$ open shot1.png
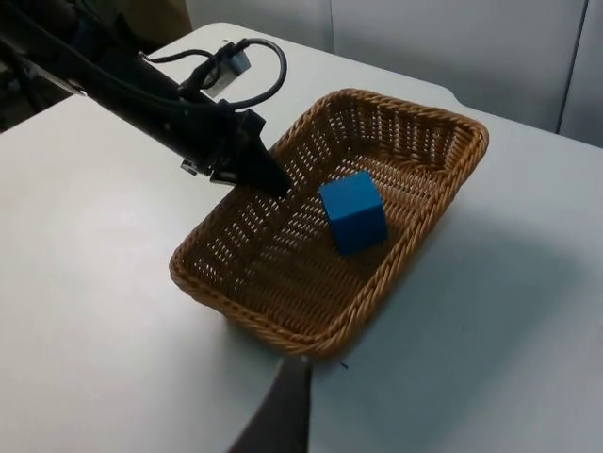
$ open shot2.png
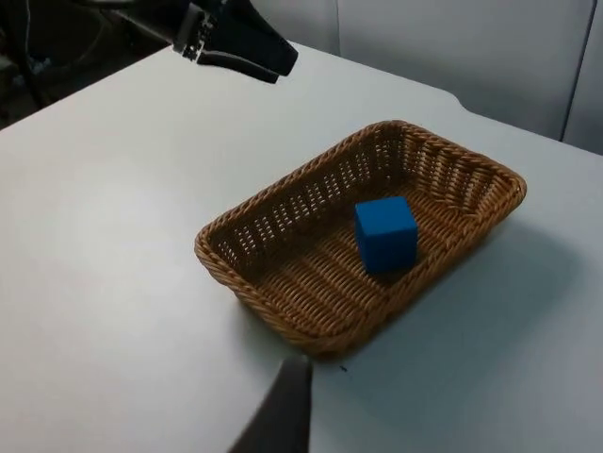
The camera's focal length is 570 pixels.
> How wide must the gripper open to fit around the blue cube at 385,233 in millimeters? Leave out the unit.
60
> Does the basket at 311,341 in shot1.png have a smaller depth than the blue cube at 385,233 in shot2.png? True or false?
true
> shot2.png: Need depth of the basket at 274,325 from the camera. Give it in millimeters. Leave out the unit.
458
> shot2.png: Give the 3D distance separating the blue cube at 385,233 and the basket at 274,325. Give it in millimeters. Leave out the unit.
143
